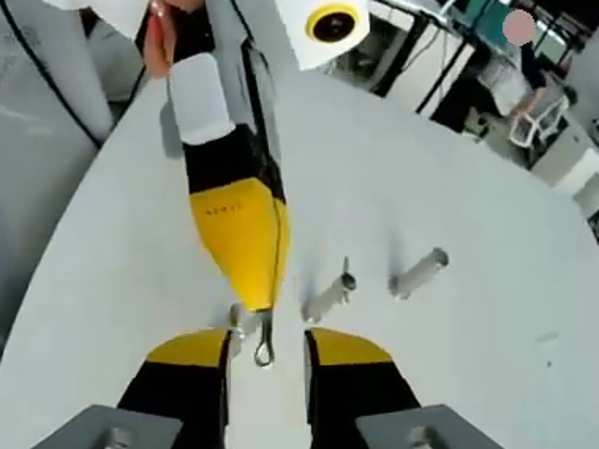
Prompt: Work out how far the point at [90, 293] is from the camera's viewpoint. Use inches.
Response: It's about 8.0 in away.

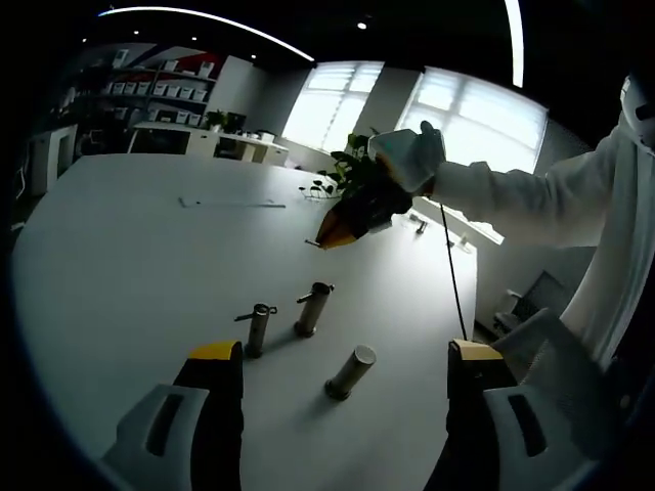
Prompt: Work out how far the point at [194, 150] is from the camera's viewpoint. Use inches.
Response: It's about 81.8 in away.

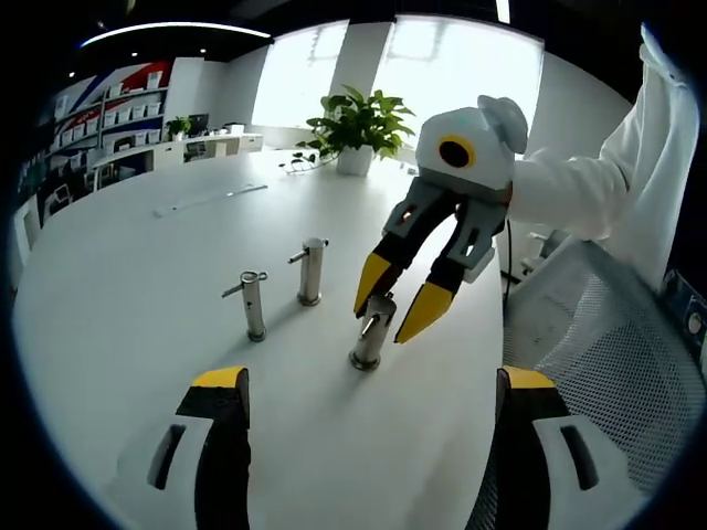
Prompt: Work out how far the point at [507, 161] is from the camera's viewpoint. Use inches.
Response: It's about 5.2 in away.

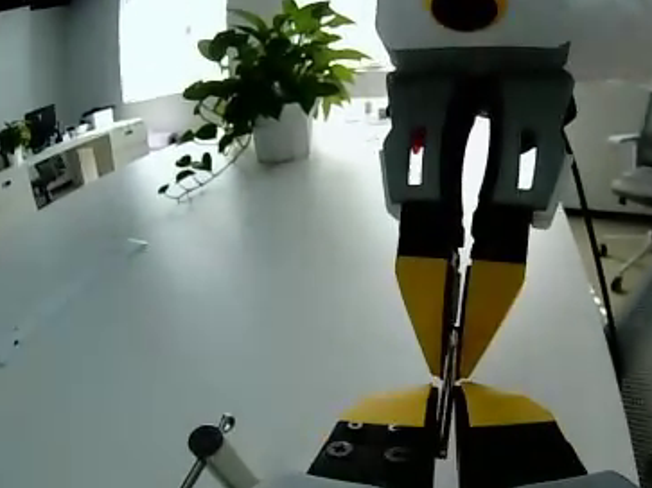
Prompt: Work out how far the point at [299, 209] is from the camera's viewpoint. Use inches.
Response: It's about 22.5 in away.

